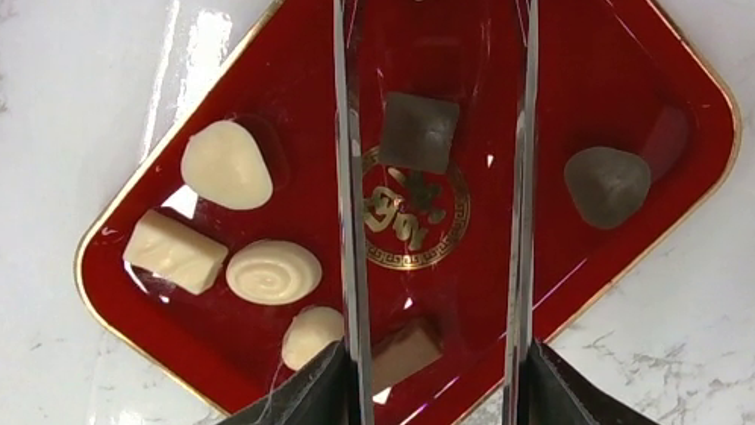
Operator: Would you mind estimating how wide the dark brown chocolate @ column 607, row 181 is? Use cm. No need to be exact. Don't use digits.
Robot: three centimetres
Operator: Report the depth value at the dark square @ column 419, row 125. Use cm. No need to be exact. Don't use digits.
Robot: twenty-two centimetres
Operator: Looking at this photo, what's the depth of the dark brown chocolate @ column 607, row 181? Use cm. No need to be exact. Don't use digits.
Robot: twenty-three centimetres
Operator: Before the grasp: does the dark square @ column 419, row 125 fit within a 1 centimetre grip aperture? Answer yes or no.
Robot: no
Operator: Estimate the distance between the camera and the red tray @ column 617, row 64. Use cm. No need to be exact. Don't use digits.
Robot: twenty-three centimetres
